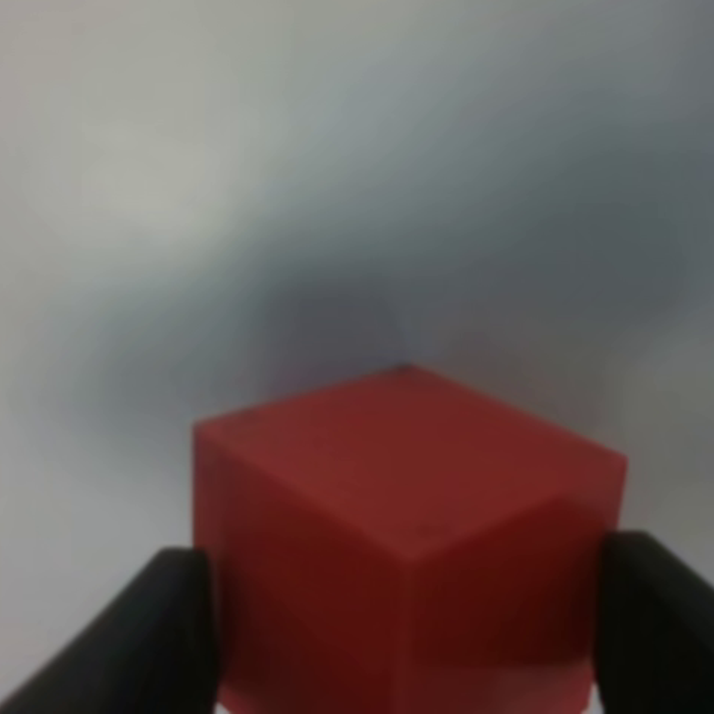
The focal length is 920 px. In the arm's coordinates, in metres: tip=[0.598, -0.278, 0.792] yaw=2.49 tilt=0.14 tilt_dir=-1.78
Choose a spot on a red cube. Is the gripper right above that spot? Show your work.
Red cube: at (393, 504)
Spot straight below the gripper: (384, 581)
Gap right in the image ~ 0.000 m
Gap up in the image ~ 0.015 m
Image right, in the arm's axes = (cos(yaw), sin(yaw)) = (cos(2.49), sin(2.49)) = (-0.795, 0.606)
Image up, in the arm's axes = (-sin(yaw), cos(yaw)) = (-0.606, -0.795)
Move = gap right * image right + gap up * image up = 0.000 * (-0.795, 0.606) + 0.015 * (-0.606, -0.795) = (-0.009, -0.012) m
Goal = tip + move = (0.598, -0.278) + (-0.009, -0.012) = (0.589, -0.290) m
Distance to move = sqrt((-0.009)**2 + (-0.012)**2) = 0.015 m
Lined up (within 0.02 m)? 0.015 < 0.02, so yes
